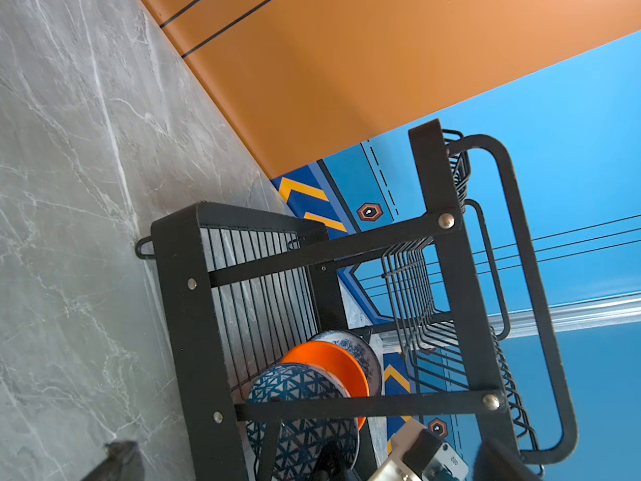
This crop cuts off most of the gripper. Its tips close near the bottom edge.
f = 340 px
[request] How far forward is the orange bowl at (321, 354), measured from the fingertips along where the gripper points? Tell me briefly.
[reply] The orange bowl at (321, 354) is 25.2 cm ahead.
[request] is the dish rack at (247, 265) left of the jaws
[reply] yes
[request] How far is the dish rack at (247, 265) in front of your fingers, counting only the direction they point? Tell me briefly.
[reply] Something like 15.9 cm.
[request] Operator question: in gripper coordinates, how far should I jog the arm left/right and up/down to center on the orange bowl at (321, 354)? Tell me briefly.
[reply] Go 1.6 cm to the right and 17.8 cm down.
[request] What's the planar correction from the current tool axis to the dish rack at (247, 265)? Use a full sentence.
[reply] The gripper should go 4.3 cm to the left and 2.3 cm down.
